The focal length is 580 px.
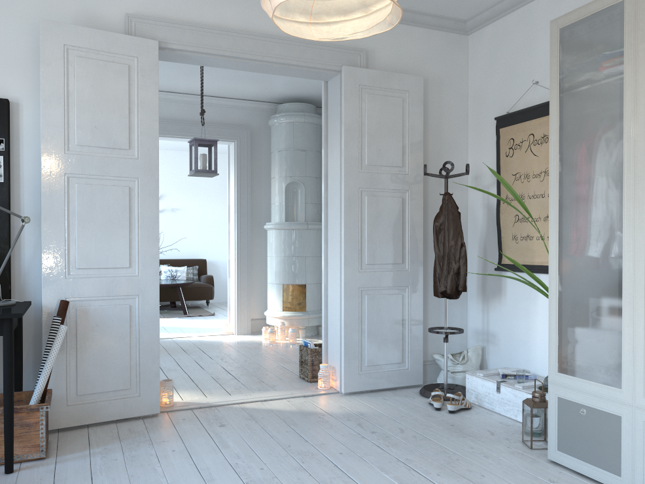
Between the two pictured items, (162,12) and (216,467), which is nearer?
(216,467)

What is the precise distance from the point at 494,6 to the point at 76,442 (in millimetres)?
3964

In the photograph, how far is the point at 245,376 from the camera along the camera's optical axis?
472 centimetres

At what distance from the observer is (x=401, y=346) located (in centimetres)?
431

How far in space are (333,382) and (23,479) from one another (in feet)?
7.25

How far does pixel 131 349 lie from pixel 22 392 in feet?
2.08

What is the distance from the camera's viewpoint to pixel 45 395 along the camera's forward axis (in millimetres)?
3165

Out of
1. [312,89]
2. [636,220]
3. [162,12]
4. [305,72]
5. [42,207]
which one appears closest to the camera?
[636,220]

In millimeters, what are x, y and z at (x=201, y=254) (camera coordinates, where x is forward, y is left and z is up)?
(10811, 2259, -233)

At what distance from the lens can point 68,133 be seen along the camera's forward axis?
337 cm

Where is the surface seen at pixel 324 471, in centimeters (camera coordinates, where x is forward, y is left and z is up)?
(275, -1, -109)

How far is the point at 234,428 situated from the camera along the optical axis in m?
3.40

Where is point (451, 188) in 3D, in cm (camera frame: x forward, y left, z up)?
(459, -102, 42)

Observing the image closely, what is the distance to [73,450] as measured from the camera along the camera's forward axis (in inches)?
119

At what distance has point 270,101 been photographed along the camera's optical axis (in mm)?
7058

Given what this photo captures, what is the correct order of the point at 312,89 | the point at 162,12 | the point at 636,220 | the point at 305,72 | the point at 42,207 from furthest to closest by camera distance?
the point at 312,89
the point at 305,72
the point at 162,12
the point at 42,207
the point at 636,220

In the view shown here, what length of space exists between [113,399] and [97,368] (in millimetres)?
215

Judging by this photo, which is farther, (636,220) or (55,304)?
(55,304)

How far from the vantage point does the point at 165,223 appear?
34.6 ft

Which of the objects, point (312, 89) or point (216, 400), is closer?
point (216, 400)

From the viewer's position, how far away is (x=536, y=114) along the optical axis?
12.8ft

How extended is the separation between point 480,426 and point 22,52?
3.47 m

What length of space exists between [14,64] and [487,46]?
325cm
